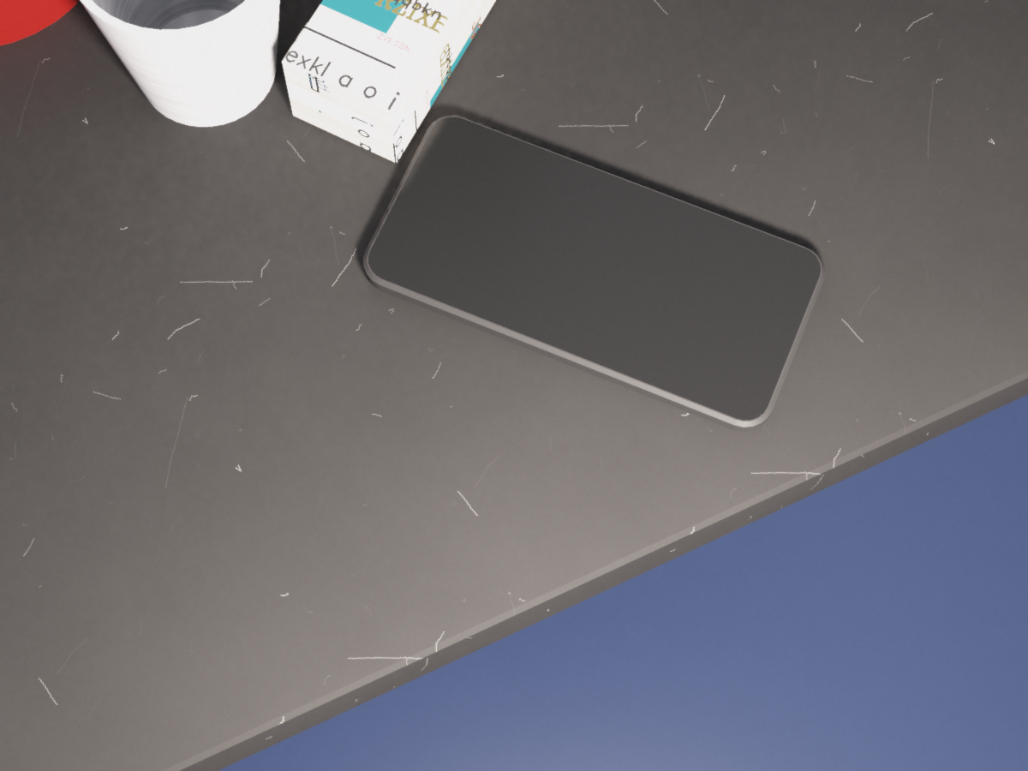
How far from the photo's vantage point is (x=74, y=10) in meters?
0.69

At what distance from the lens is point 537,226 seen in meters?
0.65

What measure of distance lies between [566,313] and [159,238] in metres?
0.16

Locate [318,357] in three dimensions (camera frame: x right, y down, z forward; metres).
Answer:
(-0.072, -0.010, 0.635)

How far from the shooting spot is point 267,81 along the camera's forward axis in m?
0.67

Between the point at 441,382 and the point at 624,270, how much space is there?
7.9 centimetres

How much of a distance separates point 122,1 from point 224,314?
12.5cm

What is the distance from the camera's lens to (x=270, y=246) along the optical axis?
0.65m

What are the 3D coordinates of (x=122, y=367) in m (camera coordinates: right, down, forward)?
(-0.143, -0.006, 0.633)

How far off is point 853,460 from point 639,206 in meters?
0.12

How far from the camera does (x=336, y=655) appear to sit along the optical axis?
594 mm

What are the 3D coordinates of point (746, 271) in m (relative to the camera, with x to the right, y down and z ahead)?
(0.086, -0.042, 0.641)

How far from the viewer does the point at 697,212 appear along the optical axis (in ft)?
2.13

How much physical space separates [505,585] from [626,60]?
21.8 centimetres

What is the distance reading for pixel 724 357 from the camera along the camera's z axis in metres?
0.63

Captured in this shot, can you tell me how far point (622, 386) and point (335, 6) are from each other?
0.18 metres

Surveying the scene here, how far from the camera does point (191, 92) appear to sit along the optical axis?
638mm

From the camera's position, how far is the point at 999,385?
635mm
